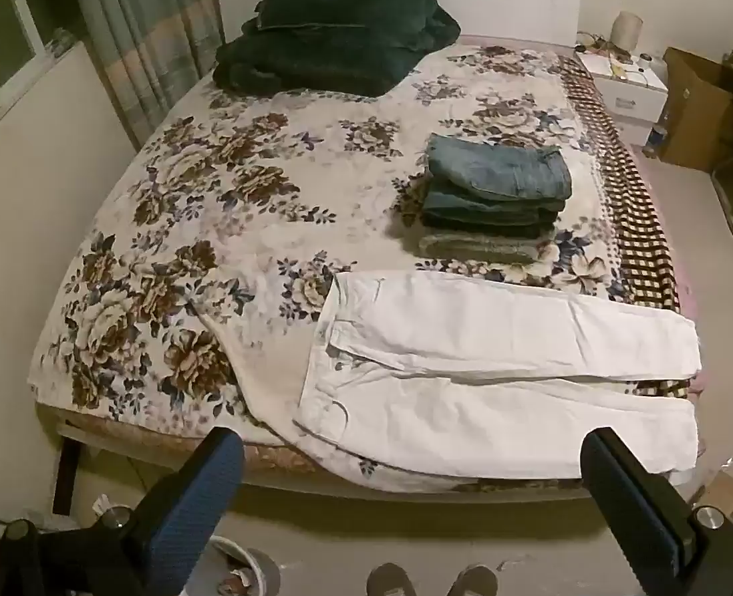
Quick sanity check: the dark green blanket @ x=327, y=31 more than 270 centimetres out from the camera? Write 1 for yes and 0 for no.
0
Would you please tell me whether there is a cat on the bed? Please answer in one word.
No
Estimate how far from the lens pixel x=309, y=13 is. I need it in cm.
132 centimetres
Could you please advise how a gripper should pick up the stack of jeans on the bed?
Support the stack from underneath and lift it slowly so it keeps its shape.
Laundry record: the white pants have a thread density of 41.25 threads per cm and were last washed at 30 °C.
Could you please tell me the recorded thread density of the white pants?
41.25 threads per cm
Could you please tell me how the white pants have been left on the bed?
Laid out flat
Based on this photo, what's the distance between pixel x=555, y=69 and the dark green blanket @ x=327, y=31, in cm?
96 centimetres
